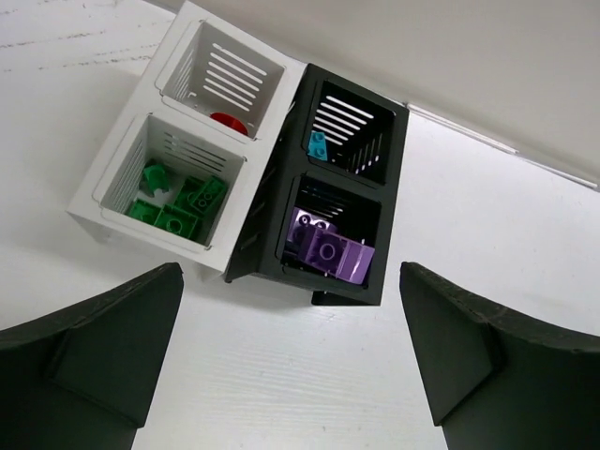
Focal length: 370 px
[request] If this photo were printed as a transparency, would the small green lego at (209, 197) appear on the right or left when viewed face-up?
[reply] Left
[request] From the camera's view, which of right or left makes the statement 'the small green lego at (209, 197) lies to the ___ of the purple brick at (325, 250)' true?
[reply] Left
